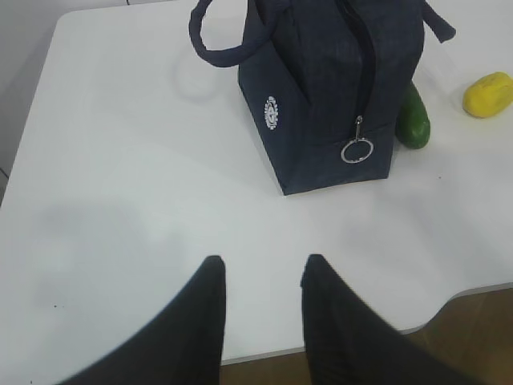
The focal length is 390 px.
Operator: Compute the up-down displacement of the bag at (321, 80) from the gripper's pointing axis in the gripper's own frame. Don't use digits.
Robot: up: thirty-one millimetres
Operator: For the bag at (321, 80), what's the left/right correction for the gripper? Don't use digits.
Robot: right: fifty millimetres
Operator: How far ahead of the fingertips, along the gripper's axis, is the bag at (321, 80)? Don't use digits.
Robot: two hundred thirty-six millimetres
